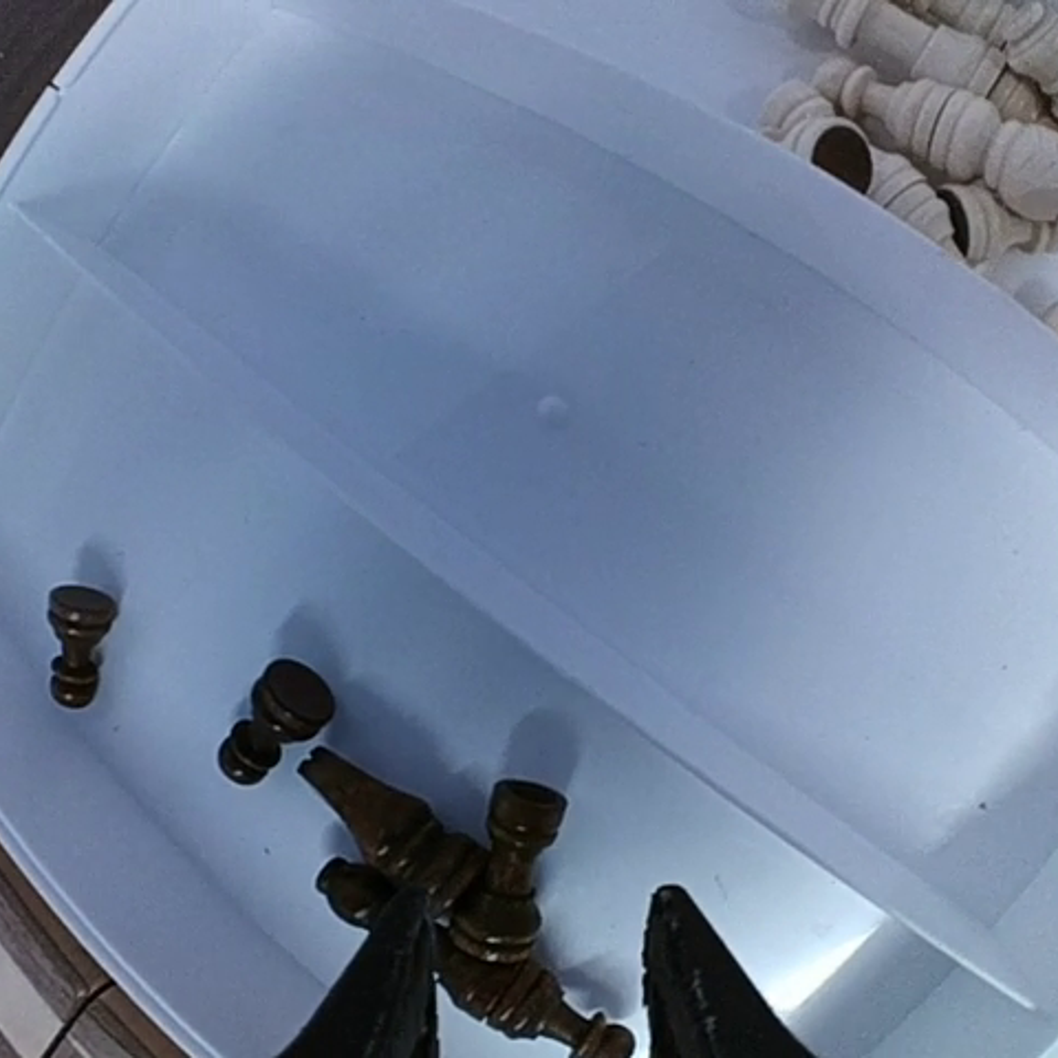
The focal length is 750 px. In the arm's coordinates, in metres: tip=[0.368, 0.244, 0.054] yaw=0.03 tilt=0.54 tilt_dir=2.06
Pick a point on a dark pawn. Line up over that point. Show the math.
Dark pawn: pixel (497, 915)
Spot straight below the gripper: (592, 834)
Offset right in the picture: about -0.015 m
Offset up in the picture: about -0.014 m
Picture right, in the arm's axes = (cos(yaw), sin(yaw)) = (cos(0.03), sin(0.03)) = (1.000, 0.030)
Picture up, in the arm's axes = (-sin(yaw), cos(yaw)) = (-0.030, 1.000)
Move = offset right * picture right + offset up * picture up = -0.015 * (1.000, 0.030) + (-0.014) * (-0.030, 1.000) = (-0.015, -0.014) m
New position = tip + move = (0.368, 0.244) + (-0.015, -0.014) = (0.353, 0.230) m
Length of the move = sqrt((-0.015)^2 + (-0.014)^2) = 0.021 m
Lined up already (within 0.02 m)? 0.021 >= 0.02, so no
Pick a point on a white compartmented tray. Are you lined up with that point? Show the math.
White compartmented tray: pixel (413, 342)
Spot straight below the gripper: (592, 834)
Offset right in the picture: about -0.033 m
Offset up in the picture: about 0.093 m
Picture right, in the arm's axes = (cos(yaw), sin(yaw)) = (cos(0.03), sin(0.03)) = (1.000, 0.030)
Picture up, in the arm's axes = (-sin(yaw), cos(yaw)) = (-0.030, 1.000)
Move = offset right * picture right + offset up * picture up = -0.033 * (1.000, 0.030) + 0.093 * (-0.030, 1.000) = (-0.036, 0.092) m
New position = tip + move = (0.368, 0.244) + (-0.036, 0.092) = (0.332, 0.336) m
Length of the move = sqrt((-0.036)^2 + 0.092^2) = 0.099 m
Lined up (within 0.02 m)? 0.099 >= 0.02, so no
